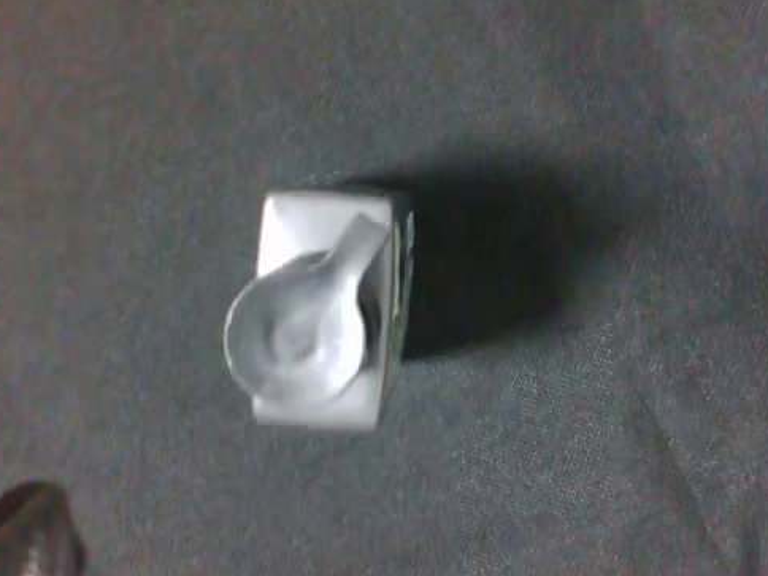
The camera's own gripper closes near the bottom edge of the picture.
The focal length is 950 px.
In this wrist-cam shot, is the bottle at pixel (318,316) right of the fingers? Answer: nope
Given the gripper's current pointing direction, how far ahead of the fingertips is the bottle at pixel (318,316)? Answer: Approx. 9.5 centimeters.
